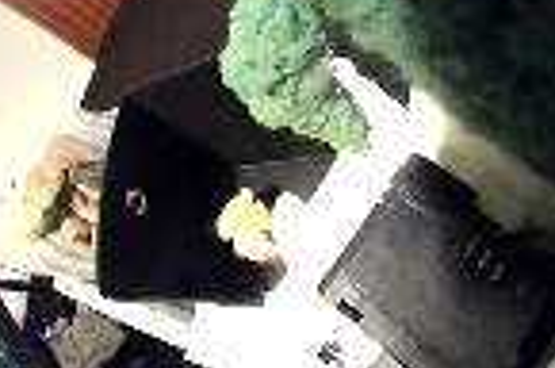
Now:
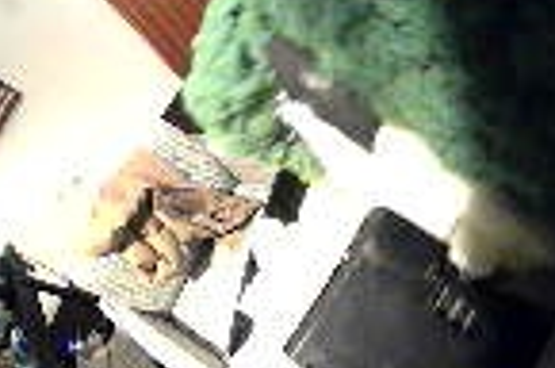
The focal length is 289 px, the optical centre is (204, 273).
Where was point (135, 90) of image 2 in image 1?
[44, 84]
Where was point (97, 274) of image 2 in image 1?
[41, 255]
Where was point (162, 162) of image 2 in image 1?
[75, 142]
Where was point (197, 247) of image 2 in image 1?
hidden
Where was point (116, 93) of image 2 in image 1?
[31, 90]
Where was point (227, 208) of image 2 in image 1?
hidden
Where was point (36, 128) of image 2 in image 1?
out of view
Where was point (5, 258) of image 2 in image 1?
out of view
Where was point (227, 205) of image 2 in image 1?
hidden
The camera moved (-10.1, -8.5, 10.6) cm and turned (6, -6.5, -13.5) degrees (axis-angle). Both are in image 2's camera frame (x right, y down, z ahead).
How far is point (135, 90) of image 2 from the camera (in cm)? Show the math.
Same point in image 1: (44, 84)
Lens distortion: too large to triangulate
Depth by eye ≈ 221.2 cm
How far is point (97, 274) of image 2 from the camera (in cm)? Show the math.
Same point in image 1: (41, 255)
Lens distortion: too large to triangulate
Depth by eye ≈ 91.2 cm
